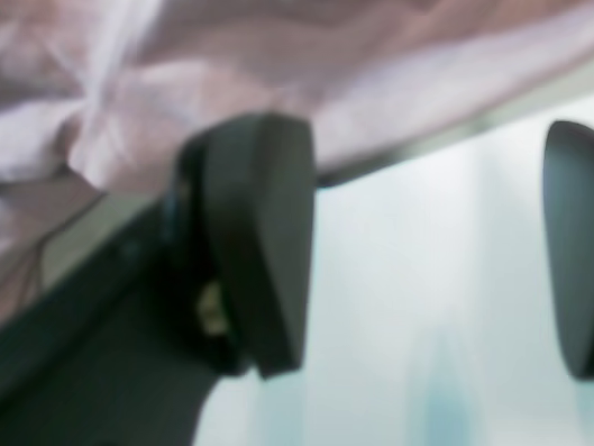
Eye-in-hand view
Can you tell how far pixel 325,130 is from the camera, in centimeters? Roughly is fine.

20 cm

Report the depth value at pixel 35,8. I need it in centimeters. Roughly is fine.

21 cm

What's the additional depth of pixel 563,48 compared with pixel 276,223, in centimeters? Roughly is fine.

6 cm

